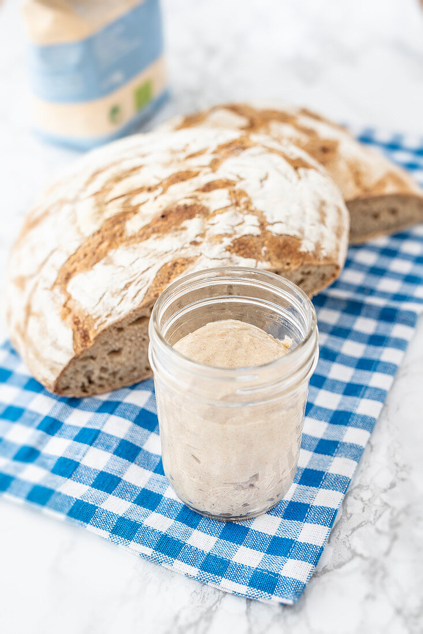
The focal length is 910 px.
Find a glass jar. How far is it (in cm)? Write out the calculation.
Position in the image: (231, 404)
Endpoints: (227, 518), (235, 267)
Span in the image = √((235 - 227)² + (518 - 267)²) = 251 px
Actual span ≈ 13.2 cm
Distance = focal length · actual span / span in the image = 910 · 13.2 / 251 = 47.9 cm
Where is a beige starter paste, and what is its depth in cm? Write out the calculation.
Position in the image: (228, 431)
Endpoints: (231, 319), (231, 517)
Span in the image = 517 - 319 = 198 px
Actual span ≈ 10.4 cm
Distance = focal length · actual span / span in the image = 910 · 10.4 / 198 = 47.8 cm
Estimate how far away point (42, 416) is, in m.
0.58
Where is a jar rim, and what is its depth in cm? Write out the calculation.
Position in the image: (238, 370)
Endpoints: (149, 328), (315, 317)
Span in the image = √((315 - 149)² + (328 - 317)²) = 166 px
Actual span ≈ 8.4 cm
Distance = focal length · actual span / span in the image = 910 · 8.4 / 166 = 46.0 cm
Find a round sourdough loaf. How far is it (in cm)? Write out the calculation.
Position in the image: (158, 244)
Endpoints: (8, 317), (319, 165)
Span in the image = √((319 - 8)² + (317 - 165)²) = 346 px
Actual span ≈ 21.9 cm
Distance = focal length · actual span / span in the image = 910 · 21.9 / 346 = 57.6 cm
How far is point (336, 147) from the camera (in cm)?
70.8
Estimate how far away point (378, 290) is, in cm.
67.3
